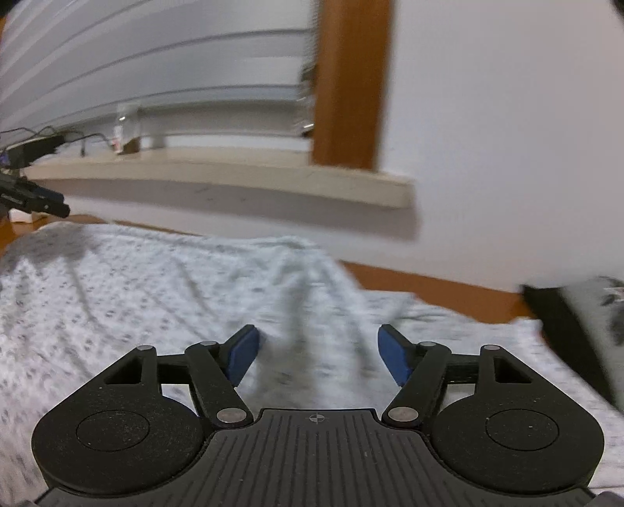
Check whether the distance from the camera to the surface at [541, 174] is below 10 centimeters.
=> No.
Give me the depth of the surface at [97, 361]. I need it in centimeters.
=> 15.6
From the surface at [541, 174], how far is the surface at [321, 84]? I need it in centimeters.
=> 27.3
